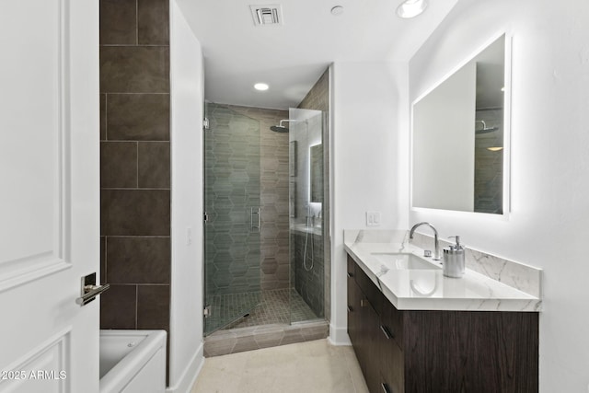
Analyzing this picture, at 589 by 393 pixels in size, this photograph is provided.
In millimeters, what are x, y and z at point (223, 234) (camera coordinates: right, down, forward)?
(-734, 388, 2881)

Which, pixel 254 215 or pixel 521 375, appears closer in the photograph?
pixel 521 375

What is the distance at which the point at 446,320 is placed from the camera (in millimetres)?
1132

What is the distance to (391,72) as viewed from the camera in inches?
95.2

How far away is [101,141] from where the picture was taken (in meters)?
1.60

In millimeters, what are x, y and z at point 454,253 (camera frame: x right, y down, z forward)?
(815, 291, 1429)

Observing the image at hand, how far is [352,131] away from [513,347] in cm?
179

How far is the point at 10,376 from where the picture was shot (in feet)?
1.80

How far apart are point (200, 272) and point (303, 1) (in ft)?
6.52

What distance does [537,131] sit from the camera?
1.15 meters

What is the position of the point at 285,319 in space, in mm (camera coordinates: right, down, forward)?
(-84, 1185, 2689)

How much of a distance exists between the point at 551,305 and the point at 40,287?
160 centimetres

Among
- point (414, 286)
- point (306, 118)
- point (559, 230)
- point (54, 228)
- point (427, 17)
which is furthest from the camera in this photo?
point (306, 118)

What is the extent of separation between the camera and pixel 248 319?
2.73 metres

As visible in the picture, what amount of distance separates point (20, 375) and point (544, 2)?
199 centimetres

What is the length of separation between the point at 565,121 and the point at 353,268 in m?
1.49

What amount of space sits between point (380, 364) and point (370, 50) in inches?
86.4

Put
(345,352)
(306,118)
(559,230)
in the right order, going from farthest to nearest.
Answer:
(306,118), (345,352), (559,230)

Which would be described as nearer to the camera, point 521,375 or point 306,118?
point 521,375

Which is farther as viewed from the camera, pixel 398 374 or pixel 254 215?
pixel 254 215

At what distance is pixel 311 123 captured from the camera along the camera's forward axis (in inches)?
106

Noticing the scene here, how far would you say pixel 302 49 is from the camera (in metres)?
2.22

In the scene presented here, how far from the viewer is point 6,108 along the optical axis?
1.79 ft
